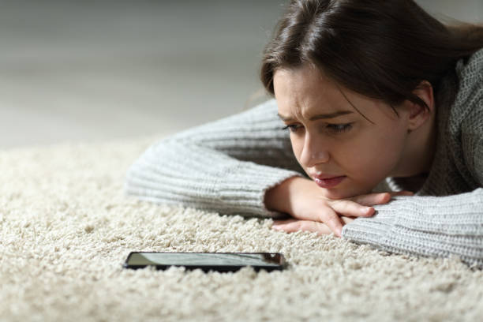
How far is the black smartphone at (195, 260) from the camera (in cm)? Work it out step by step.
Opposite edges: (125, 261), (286, 262)
True span across the line of sight: about 17.3 cm
Span in the image = sqrt((286 - 125)^2 + (262 - 261)^2) = 161 px
Focal length: about 1140 px
Distance from the camera = focal length * true span / span in the image = 1140 * 17.3 / 161 = 122.5 cm
